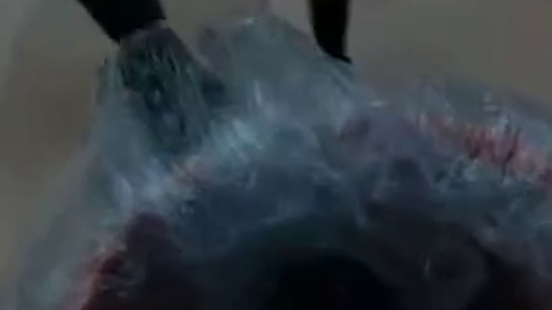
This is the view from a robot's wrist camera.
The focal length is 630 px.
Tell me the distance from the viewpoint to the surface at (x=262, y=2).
~207 millimeters
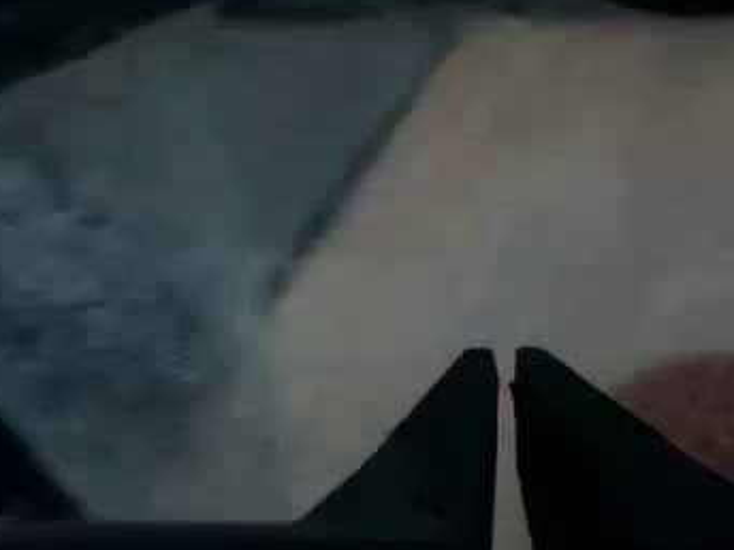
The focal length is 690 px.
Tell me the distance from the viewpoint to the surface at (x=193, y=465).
~355 millimeters
